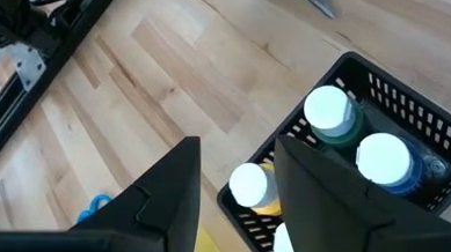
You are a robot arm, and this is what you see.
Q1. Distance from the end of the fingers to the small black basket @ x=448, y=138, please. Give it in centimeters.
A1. 20.2 cm

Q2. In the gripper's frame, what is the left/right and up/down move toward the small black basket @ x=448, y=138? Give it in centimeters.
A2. right 14.9 cm; down 6.1 cm

